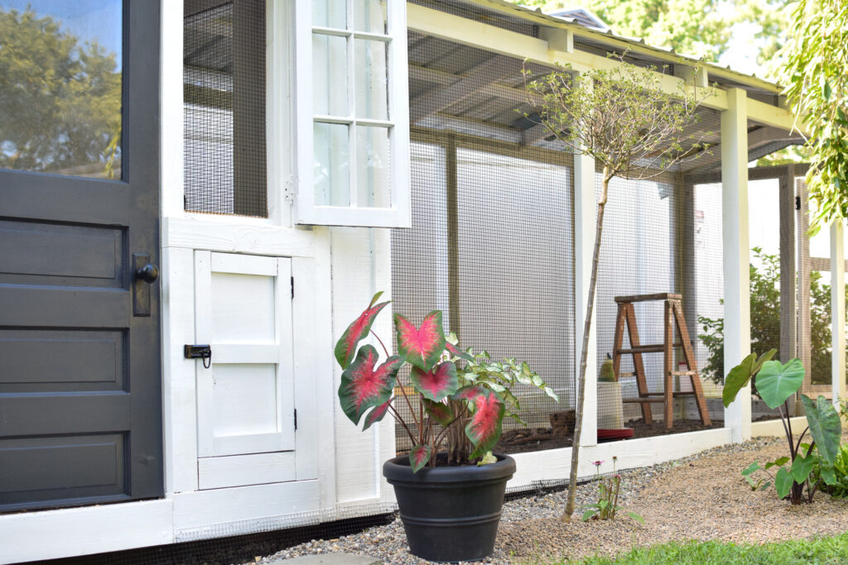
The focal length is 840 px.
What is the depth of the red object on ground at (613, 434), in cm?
505.5
